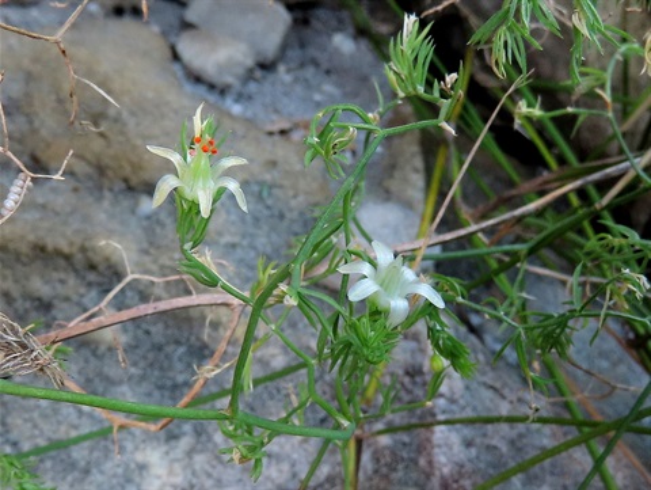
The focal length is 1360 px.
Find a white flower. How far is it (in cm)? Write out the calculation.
Position in the image: (198, 171)
Endpoints: (152, 145), (243, 211)
Apparent size = sqrt((243 - 152)^2 + (211 - 145)^2) = 112 px
Physical size ≈ 2.3 cm
Distance = focal length * physical size / apparent size = 1360 * 2.3 / 112 = 27.9 cm
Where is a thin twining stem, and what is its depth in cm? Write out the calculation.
Position in the image: (516, 213)
Endpoints: (396, 251), (629, 167)
Apparent size = sqrt((629 - 396)^2 + (251 - 167)^2) = 248 px
Physical size ≈ 7.0 cm
Distance = focal length * physical size / apparent size = 1360 * 7.0 / 248 = 38.4 cm
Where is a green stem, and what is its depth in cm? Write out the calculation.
Position in the image: (191, 403)
Endpoints: (15, 455), (303, 368)
Apparent size = sqrt((303 - 15)^2 + (455 - 368)^2) = 301 px
Physical size ≈ 7.7 cm
Distance = focal length * physical size / apparent size = 1360 * 7.7 / 301 = 34.8 cm
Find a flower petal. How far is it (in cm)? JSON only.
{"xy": [358, 269], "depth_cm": 28.6}
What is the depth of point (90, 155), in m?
0.437
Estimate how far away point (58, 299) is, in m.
0.397
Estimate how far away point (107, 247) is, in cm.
40.9
